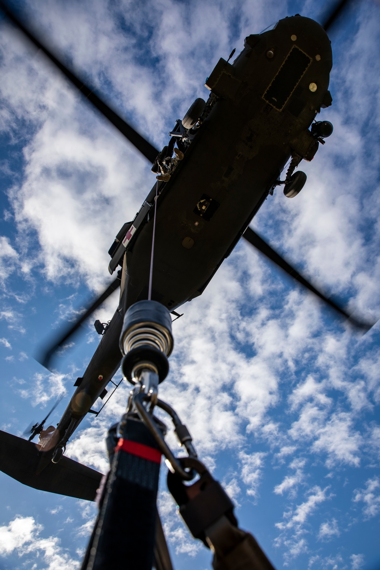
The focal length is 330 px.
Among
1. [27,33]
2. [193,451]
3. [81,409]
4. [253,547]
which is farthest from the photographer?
[81,409]

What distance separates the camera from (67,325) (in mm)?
10422

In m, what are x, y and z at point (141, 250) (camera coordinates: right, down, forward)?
(-1.12, -0.80, 7.72)

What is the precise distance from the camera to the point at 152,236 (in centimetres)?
754

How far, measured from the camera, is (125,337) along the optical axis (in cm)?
209

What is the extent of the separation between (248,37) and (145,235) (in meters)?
4.76

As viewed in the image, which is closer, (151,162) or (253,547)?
(253,547)

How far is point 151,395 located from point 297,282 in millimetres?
8506

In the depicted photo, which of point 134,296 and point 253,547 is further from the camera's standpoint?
point 134,296

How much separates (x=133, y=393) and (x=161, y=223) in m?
6.09

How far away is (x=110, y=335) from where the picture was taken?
843 centimetres

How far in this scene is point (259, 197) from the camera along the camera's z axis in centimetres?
787

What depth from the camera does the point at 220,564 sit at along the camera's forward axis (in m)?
1.39

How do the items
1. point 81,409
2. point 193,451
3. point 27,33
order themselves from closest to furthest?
point 193,451 < point 27,33 < point 81,409

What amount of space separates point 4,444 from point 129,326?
9718mm

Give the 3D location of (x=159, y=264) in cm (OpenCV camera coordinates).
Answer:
(-68, -47, 753)

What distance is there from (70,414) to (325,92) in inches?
410

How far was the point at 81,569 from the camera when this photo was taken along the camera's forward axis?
1.25 m

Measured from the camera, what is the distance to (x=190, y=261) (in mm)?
7773

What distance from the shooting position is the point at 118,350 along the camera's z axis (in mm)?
8266

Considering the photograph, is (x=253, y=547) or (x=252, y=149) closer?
(x=253, y=547)

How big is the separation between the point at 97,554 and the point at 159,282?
6421mm

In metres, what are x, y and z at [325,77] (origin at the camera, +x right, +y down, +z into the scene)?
(2.96, -4.55, 7.33)
